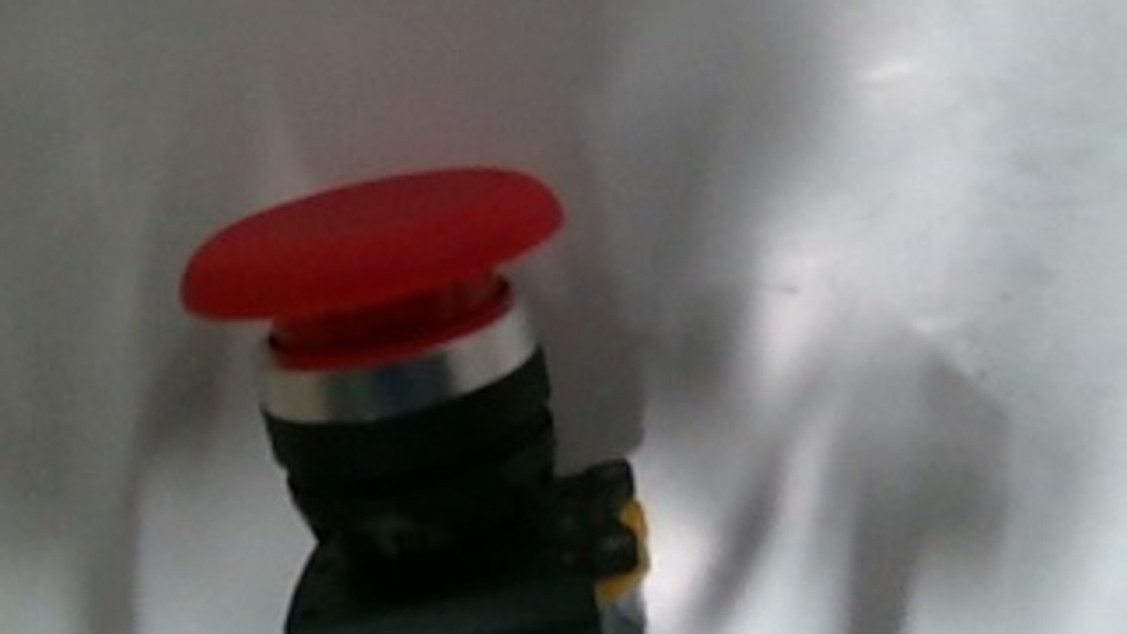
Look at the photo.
Input: How long is the red cap, measured along its longest visible side? In centimeters, please. Roughly is fine.
Output: 4 cm
Input: Work out how far the red cap is from the camera's viewpoint. In centimeters, please. Roughly is fine.
Output: 14 cm
